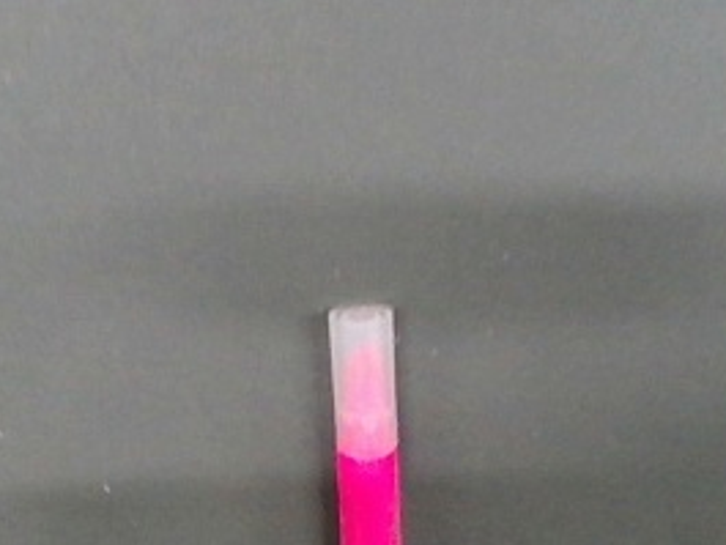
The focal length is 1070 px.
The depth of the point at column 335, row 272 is 26.2 cm.
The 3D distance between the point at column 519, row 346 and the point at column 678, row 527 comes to 7.2 cm.
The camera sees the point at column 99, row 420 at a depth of 26.2 cm.
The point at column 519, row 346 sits 27.3 cm from the camera.
